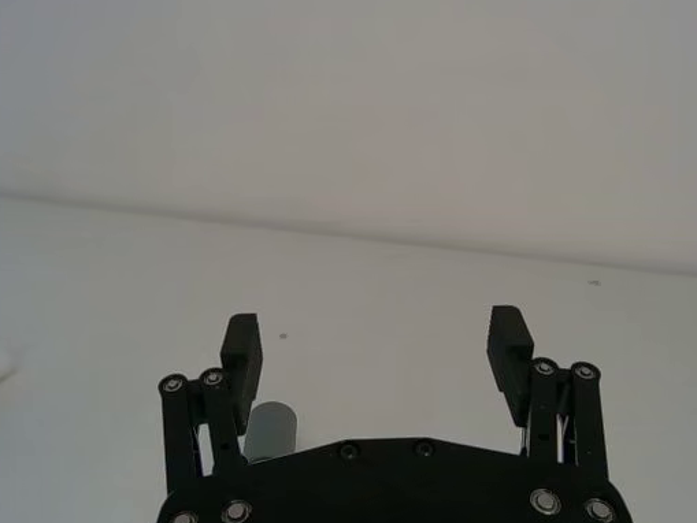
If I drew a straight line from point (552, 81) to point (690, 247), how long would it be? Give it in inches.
7.4
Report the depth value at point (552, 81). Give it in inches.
15.5
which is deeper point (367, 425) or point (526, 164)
point (526, 164)
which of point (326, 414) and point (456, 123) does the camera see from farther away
point (456, 123)
